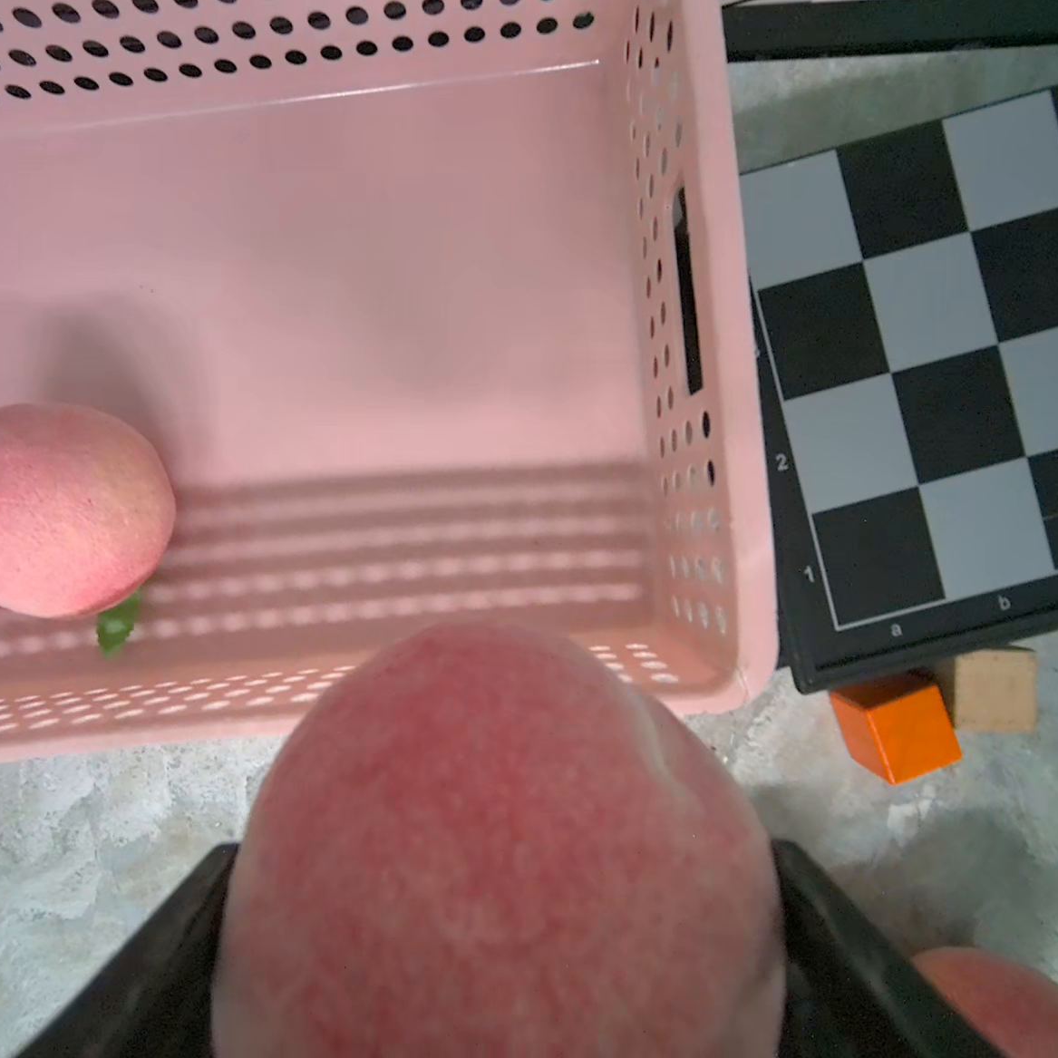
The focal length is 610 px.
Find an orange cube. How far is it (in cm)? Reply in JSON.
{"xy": [897, 729], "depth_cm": 23.3}
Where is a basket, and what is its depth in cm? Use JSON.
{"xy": [17, 742], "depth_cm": 19.0}
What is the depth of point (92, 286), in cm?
27.1
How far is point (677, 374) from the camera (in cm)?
21.6
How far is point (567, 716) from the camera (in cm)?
7.6
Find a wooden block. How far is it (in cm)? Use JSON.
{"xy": [987, 690], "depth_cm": 23.1}
